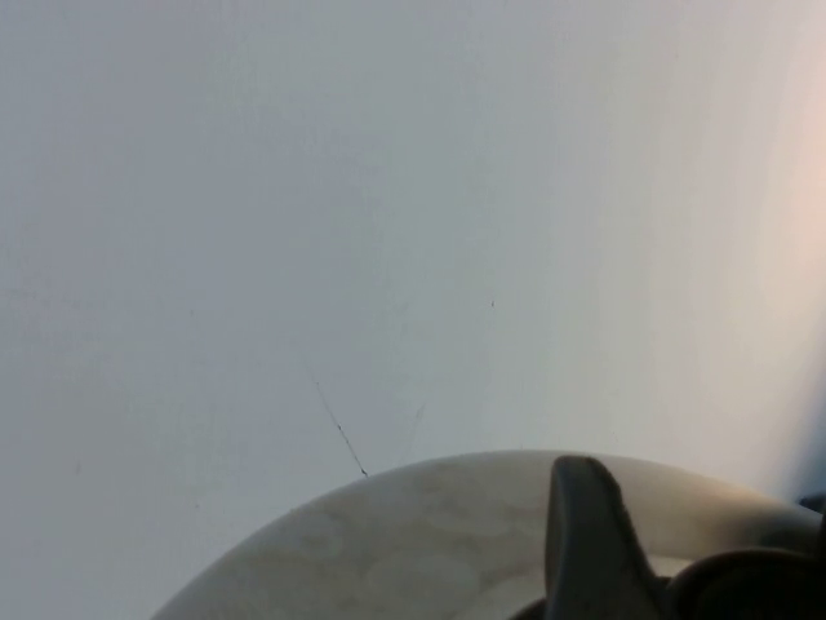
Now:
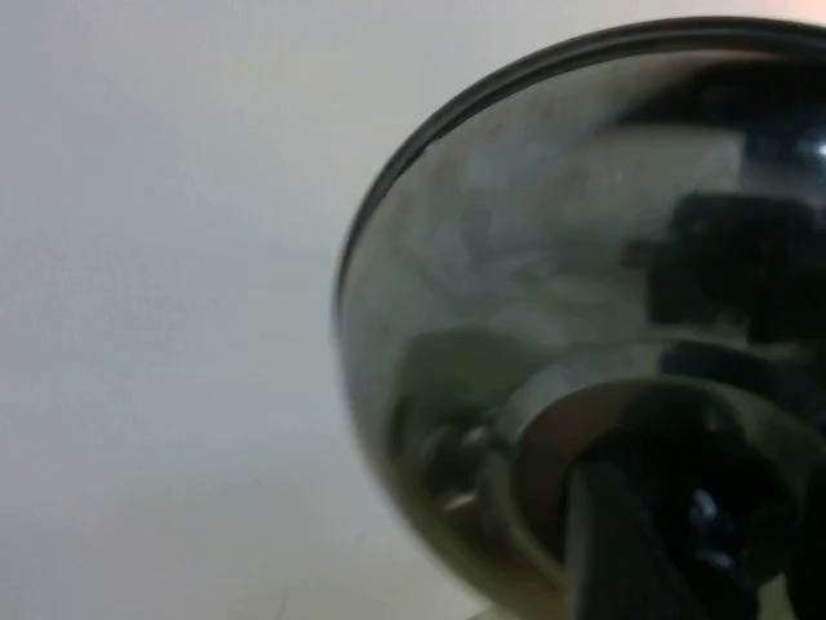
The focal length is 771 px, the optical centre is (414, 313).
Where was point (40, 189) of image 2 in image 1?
[45, 171]
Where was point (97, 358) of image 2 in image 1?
[64, 353]
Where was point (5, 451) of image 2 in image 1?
out of view
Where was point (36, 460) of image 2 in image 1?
out of view
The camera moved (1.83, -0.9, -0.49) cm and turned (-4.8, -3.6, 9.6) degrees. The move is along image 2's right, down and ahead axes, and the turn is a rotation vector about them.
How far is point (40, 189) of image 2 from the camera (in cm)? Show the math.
Match in image 1: (45, 171)
Lens distortion: small
Without the rotation = (45, 171) rotated by (4.8, 3.6, -9.6) degrees = (74, 168)
Disparity in x = 74 - 40 = 34 px
Pixels from centre = 74 - 414 = -340 px
Depth = (focal length * move right - pixels from centre * move ahead) / disparity = (771 * 1.83 - (-340) * (-0.49)) / 34 = (1410.93 - 166.6) / 34 = 1244.33 / 34 = 36.6 cm
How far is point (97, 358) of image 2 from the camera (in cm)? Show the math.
Match in image 1: (64, 353)
Lens distortion: small
Without the rotation = (64, 353) rotated by (4.8, 3.6, -9.6) degrees = (128, 341)
Disparity in x = 128 - 97 = 31 px
Pixels from centre = 128 - 414 = -286 px
Depth = (focal length * move right - pixels from centre * move ahead) / disparity = (771 * 1.83 - (-286) * (-0.49)) / 31 = (1410.93 - 140.14) / 31 = 1270.79 / 31 = 41.0 cm
